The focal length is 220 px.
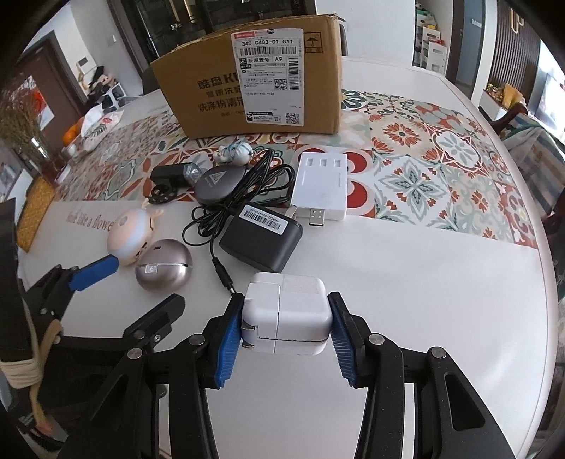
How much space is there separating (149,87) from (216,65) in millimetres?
904

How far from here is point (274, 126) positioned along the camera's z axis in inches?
9.89

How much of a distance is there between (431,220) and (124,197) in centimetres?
41.2

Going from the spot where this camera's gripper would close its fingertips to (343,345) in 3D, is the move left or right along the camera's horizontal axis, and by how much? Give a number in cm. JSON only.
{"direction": "right", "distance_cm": 2.3}

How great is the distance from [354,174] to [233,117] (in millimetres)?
172

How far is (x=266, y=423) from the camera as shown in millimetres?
121

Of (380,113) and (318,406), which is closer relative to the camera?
(318,406)

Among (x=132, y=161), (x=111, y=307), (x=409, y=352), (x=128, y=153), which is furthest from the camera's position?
(x=128, y=153)

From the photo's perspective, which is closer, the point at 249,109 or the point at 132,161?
the point at 249,109

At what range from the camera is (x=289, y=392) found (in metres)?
0.13

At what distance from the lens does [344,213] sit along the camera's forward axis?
0.583 feet

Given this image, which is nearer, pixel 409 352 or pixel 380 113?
pixel 409 352

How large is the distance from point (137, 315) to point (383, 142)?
1.126 ft

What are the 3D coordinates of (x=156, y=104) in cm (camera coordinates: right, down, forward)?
(-40.4, -43.2, 48.7)

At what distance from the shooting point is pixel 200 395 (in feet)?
0.16

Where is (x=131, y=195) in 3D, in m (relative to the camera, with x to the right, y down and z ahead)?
(-0.236, -0.073, 0.268)

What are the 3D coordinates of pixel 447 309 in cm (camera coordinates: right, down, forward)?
(13.3, 5.4, 13.6)

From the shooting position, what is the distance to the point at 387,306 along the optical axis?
149 mm

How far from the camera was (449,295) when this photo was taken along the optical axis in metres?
0.14

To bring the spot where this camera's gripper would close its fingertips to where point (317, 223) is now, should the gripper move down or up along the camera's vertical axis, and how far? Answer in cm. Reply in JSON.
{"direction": "up", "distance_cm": 5.2}

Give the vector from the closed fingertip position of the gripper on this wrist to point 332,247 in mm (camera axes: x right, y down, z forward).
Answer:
(38, -33, 50)

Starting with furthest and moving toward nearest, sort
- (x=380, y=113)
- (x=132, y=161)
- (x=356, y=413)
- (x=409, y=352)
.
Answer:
(x=132, y=161) > (x=380, y=113) > (x=356, y=413) > (x=409, y=352)

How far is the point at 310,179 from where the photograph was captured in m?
0.20

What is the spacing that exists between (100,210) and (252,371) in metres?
0.36

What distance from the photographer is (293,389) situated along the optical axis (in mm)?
132

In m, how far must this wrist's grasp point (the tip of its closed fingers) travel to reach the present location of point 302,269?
0.05

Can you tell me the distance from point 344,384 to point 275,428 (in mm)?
63
